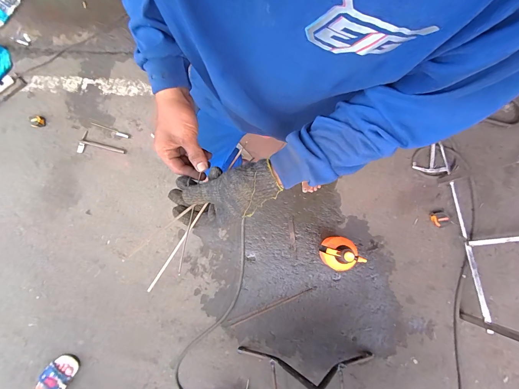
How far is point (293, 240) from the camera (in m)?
1.31
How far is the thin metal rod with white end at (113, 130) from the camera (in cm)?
145.8
